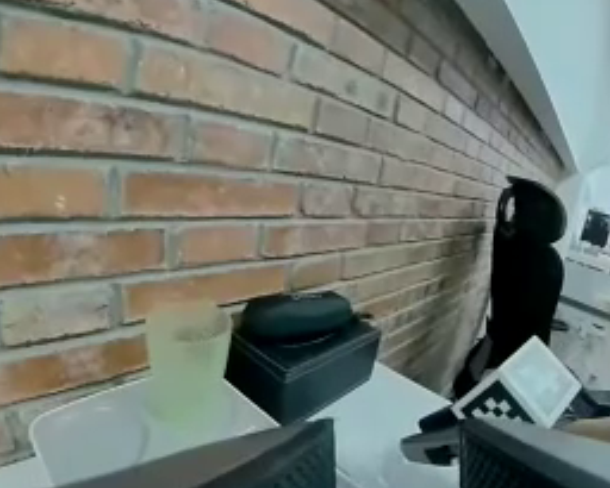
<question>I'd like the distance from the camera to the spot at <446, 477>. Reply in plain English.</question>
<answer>From the viewpoint of this photo, the spot at <446, 477> is 372 mm away.</answer>
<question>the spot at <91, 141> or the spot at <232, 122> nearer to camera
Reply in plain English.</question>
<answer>Between the spot at <232, 122> and the spot at <91, 141>, the nearer to the camera turns out to be the spot at <91, 141>.</answer>
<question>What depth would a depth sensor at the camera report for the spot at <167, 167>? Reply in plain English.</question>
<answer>Looking through the camera, the spot at <167, 167> is about 366 mm away.</answer>
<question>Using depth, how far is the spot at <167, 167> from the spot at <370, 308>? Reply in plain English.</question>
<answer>The distance separating the spot at <167, 167> and the spot at <370, 308> is roughly 512 mm.</answer>
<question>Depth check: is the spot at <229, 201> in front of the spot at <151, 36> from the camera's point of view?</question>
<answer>No</answer>
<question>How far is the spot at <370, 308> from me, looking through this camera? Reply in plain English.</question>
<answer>From the viewpoint of this photo, the spot at <370, 308> is 740 mm away.</answer>
